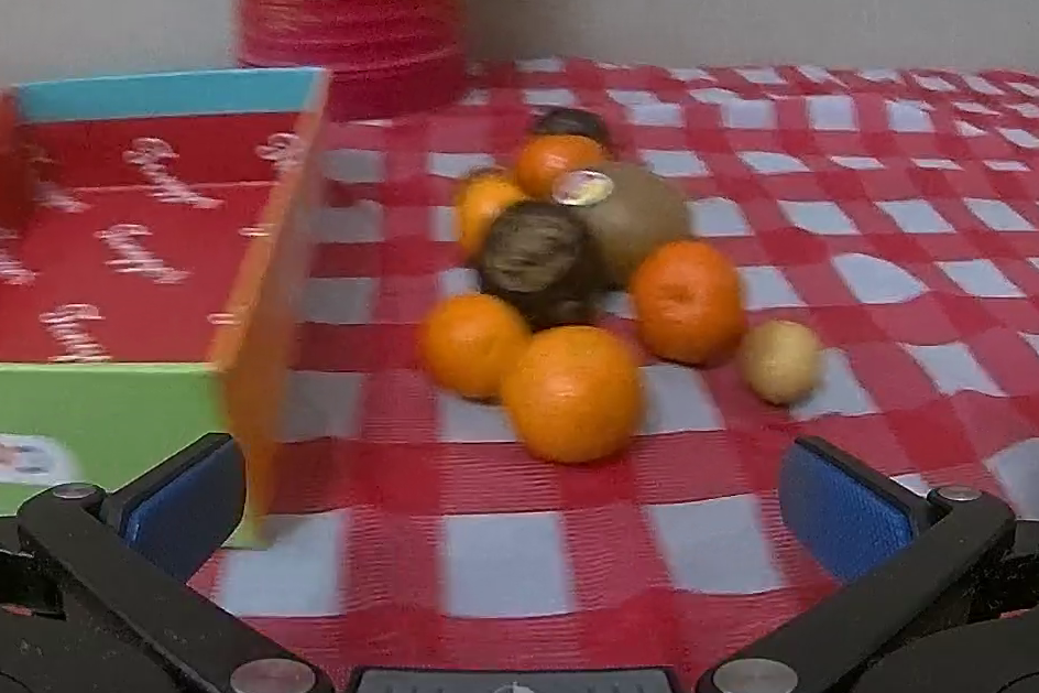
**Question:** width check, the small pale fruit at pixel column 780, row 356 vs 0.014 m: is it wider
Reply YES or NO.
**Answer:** YES.

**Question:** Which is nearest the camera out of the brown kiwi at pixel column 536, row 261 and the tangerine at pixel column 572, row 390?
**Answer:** The tangerine.

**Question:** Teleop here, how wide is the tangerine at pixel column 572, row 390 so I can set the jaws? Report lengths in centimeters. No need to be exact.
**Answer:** 4 cm.

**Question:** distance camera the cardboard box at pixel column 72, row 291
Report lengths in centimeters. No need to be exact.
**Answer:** 29 cm.

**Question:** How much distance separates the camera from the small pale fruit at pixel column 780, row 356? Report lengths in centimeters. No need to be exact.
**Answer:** 24 cm.

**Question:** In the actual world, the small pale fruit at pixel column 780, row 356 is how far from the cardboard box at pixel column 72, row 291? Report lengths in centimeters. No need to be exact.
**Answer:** 26 cm.

